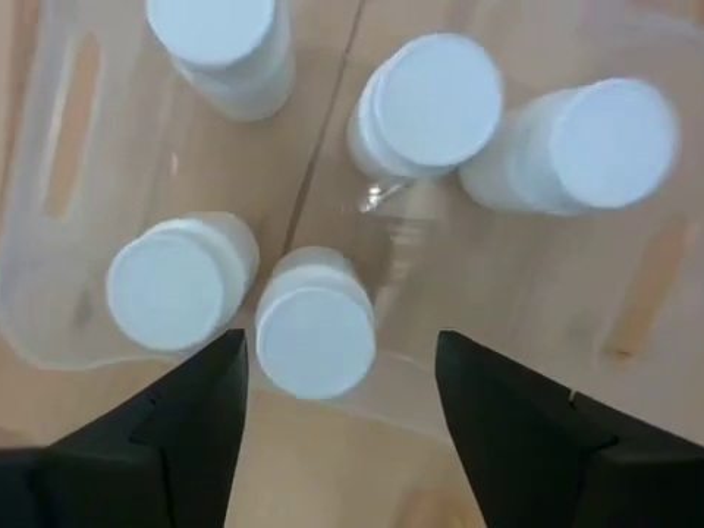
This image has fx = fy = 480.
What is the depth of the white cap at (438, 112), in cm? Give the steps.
True span ≈ 3.8 cm
Edge pixels: (438, 34), (438, 166)
Span in pixels = 166 - 34 = 132 px
Distance = focal length × true span / span in pixels = 480 × 3.8 / 132 = 13.8 cm
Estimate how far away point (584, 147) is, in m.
0.137
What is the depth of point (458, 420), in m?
0.094
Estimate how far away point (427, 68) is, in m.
0.142
